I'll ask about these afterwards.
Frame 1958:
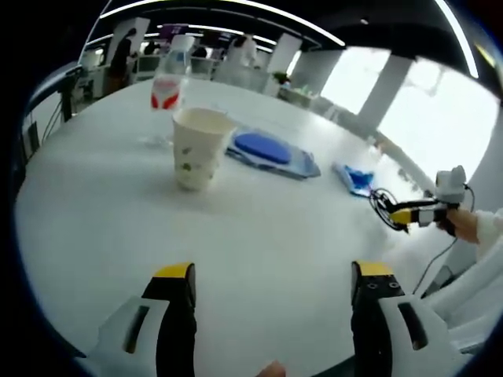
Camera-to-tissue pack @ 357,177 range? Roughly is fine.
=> 37cm.
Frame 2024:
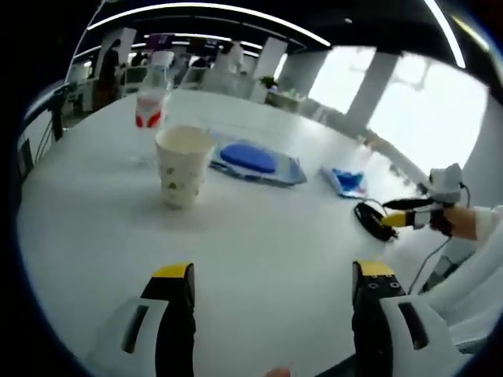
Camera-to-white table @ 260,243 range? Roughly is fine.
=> 19cm.
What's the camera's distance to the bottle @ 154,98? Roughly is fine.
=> 16cm.
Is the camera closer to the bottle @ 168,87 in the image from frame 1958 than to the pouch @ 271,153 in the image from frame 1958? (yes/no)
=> Yes.
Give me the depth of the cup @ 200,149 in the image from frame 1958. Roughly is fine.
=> 15cm.
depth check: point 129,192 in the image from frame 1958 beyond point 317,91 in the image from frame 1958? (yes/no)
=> No.
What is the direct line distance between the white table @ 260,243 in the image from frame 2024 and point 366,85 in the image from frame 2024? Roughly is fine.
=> 341cm.
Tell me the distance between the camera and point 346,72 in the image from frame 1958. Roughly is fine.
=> 283cm.
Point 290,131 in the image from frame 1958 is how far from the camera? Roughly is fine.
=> 49cm.
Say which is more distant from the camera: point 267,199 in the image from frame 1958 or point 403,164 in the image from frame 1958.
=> Point 403,164 in the image from frame 1958.
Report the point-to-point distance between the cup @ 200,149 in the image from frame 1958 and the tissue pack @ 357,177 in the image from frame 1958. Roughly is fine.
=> 36cm.
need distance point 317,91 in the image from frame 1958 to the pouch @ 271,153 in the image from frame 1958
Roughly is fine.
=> 459cm.
